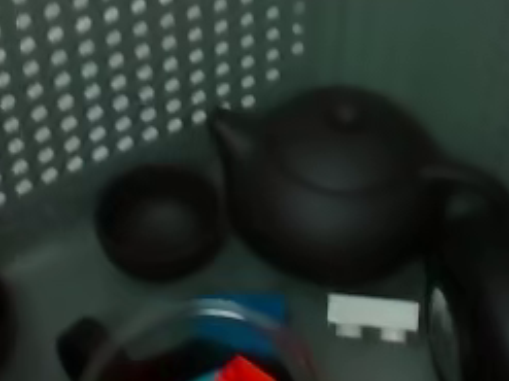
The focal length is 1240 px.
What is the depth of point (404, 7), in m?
0.448
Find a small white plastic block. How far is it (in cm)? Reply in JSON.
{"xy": [351, 314], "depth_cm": 43.6}
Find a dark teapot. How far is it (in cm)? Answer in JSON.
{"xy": [336, 180], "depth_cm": 41.7}
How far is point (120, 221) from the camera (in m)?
0.458
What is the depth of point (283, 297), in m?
0.443
